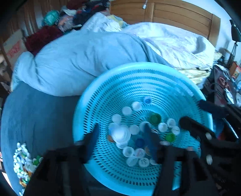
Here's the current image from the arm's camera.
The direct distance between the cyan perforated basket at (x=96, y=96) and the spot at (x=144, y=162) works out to 22.8 cm.
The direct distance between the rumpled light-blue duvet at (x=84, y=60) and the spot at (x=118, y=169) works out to 44.1 cm.
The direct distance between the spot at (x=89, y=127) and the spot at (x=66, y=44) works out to 82.5 cm.
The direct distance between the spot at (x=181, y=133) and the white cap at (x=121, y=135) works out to 19.8 cm.
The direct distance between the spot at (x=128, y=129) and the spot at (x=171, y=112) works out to 16.3 cm.
